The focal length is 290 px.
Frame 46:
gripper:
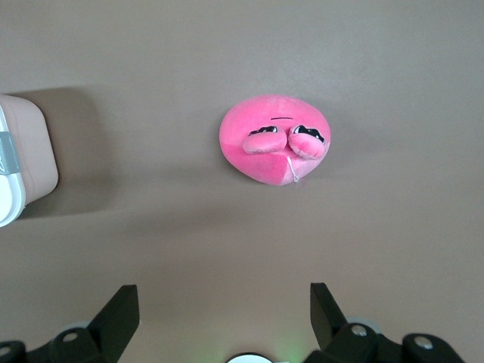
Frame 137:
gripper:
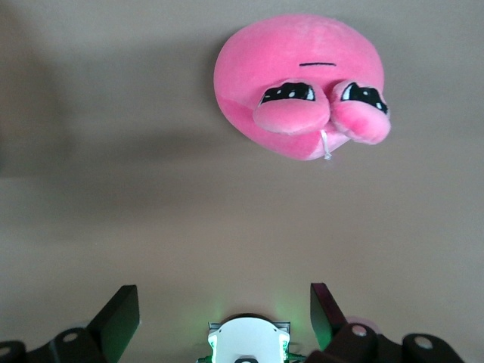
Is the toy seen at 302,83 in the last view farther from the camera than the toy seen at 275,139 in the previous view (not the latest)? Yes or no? no
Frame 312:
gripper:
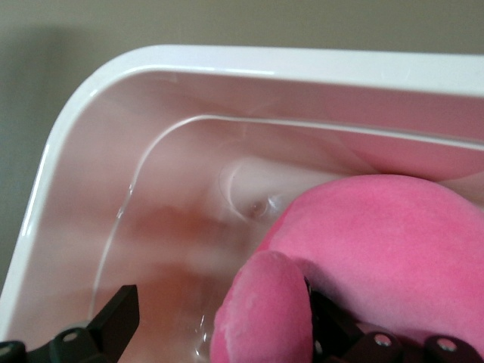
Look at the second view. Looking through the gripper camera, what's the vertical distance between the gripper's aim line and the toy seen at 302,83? up 133 millimeters
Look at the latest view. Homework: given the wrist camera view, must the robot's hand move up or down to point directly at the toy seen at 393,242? up
